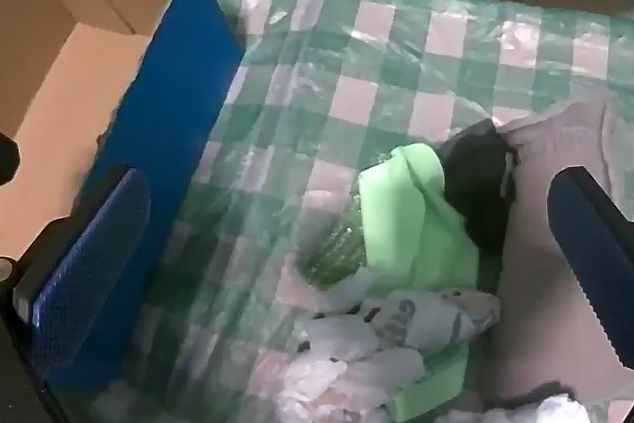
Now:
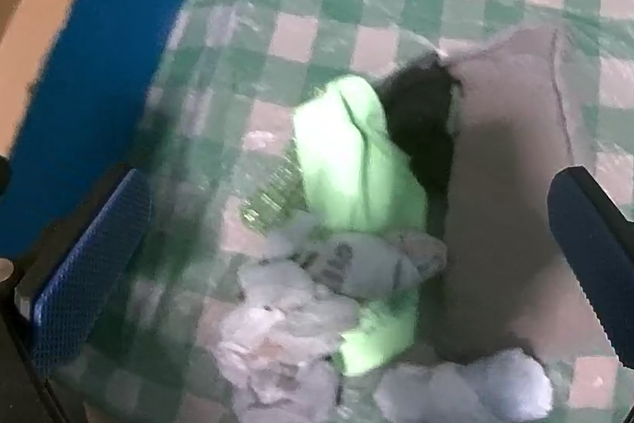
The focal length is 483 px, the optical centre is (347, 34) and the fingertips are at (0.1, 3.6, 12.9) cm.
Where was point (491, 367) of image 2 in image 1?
[538, 412]
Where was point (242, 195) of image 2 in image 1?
[301, 251]
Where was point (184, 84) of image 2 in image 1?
[242, 141]
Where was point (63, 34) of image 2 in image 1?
[131, 89]
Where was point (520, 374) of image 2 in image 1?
[565, 416]
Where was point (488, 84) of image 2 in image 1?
[541, 153]
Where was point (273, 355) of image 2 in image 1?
[336, 403]
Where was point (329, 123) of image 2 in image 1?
[394, 186]
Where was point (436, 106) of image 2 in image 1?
[493, 172]
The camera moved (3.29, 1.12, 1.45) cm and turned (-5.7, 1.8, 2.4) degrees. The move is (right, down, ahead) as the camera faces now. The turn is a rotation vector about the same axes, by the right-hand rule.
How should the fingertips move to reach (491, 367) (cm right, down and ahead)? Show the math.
In image 1: (538, 412)
Lens distortion: too large to triangulate
Estimated depth ~ 19.3 cm
Right of the camera ~ 7.3 cm
Down from the camera ~ 16.7 cm
Offset = (right, down, depth) - fingertips = (7.3, 16.7, 19.3) - (0.1, 3.6, 12.9) = (7.2, 13.1, 6.4) cm
Would the fingertips close on that exact spot? no
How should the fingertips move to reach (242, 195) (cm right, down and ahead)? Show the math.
In image 1: (301, 251)
Lens distortion: noticeable, but triangulation still works here
Without the rotation = (301, 251) rotated by (5.7, -1.8, -2.4) degrees = (296, 198)
Disparity in x = 296 - 242 = 54 px
Pixels from centre = 296 - 347 = -51 px
Depth = (focal length * move right - pixels from centre * move ahead) / disparity = (483 * 3.29 - (-51) * 1.45) / 54 = (1589.07 - (-73.95)) / 54 = 1663.02 / 54 = 30.8 cm
Right of the camera ~ -7.1 cm
Down from the camera ~ 10.8 cm
Offset = (right, down, depth) - fingertips = (-7.1, 10.8, 30.8) - (0.1, 3.6, 12.9) = (-7.2, 7.2, 17.9) cm
Would the fingertips close on that exact spot? no
